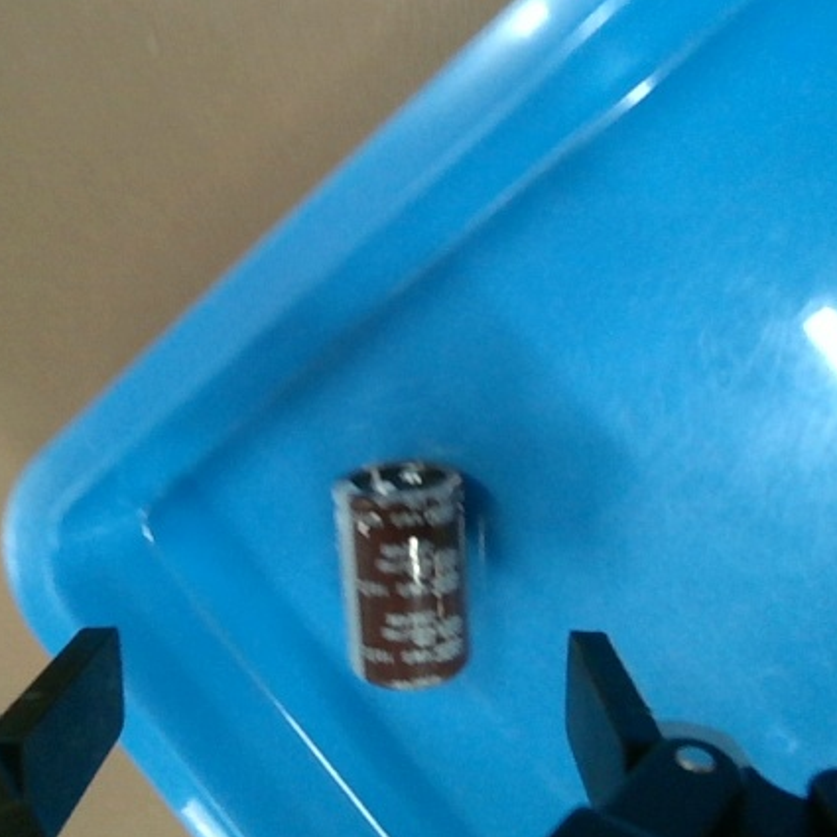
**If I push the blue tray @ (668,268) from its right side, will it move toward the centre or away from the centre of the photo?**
toward the centre

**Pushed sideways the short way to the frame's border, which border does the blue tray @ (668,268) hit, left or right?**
right

